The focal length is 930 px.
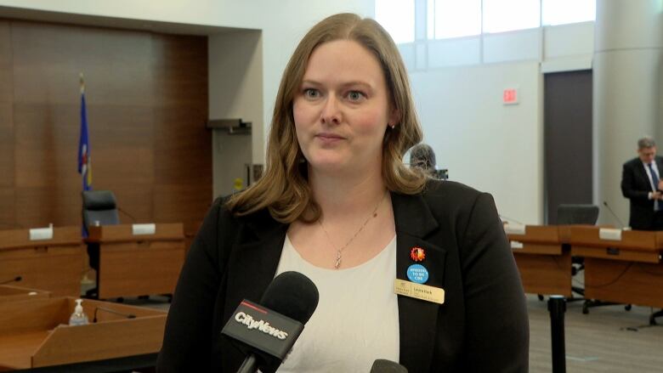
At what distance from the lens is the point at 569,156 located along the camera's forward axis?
14852 millimetres

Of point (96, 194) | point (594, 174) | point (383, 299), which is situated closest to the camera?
point (383, 299)

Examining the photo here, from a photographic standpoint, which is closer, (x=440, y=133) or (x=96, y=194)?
(x=96, y=194)

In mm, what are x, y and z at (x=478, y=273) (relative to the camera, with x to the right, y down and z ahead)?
(262, 154, 1659)

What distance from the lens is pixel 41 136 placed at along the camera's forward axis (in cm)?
1362

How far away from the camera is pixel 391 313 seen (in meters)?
1.71

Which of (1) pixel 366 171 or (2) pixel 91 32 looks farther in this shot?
(2) pixel 91 32

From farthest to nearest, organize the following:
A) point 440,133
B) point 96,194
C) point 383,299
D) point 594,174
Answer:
point 440,133, point 594,174, point 96,194, point 383,299

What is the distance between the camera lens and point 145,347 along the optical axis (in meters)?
3.76

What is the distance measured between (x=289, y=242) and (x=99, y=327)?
200cm

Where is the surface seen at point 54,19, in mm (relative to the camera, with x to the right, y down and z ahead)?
(-3955, -2394, 13344)

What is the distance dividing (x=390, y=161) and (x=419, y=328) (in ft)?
1.19

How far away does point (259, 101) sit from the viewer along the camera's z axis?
573 inches

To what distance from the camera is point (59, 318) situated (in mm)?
4805

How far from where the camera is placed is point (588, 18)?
47.5 ft

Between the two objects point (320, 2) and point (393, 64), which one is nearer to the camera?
point (393, 64)

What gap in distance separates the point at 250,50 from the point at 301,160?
12993 mm

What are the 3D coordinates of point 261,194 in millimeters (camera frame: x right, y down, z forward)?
(-141, 17, 1878)

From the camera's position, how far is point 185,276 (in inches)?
69.9

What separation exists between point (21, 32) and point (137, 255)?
454cm

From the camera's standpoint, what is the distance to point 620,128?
43.1ft

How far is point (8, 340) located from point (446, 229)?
128 inches

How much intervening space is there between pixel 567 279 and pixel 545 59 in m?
6.06
